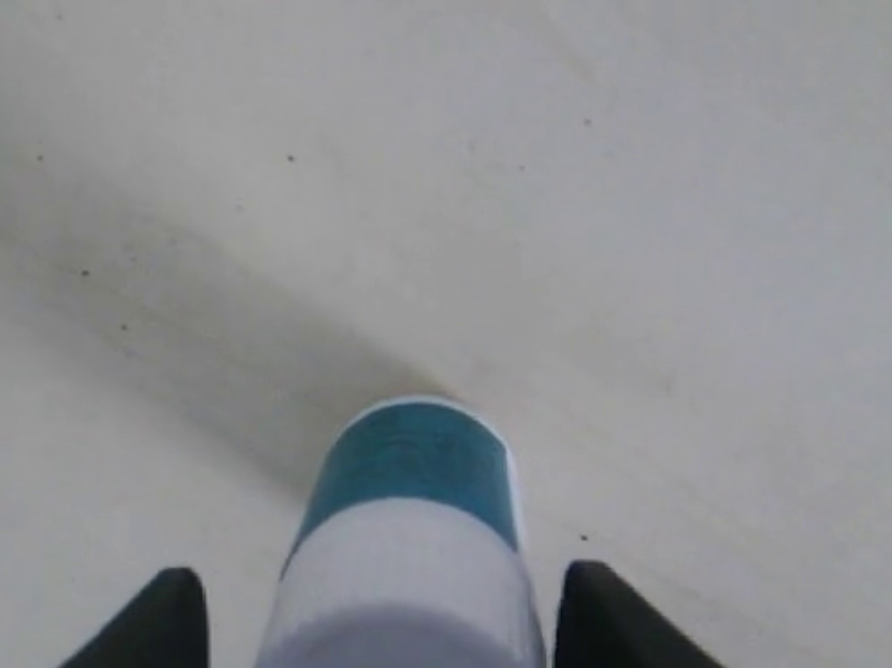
Question: Point to a teal bottle.
Answer: (411, 538)

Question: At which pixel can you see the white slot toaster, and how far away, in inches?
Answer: I don't see the white slot toaster anywhere in the frame.

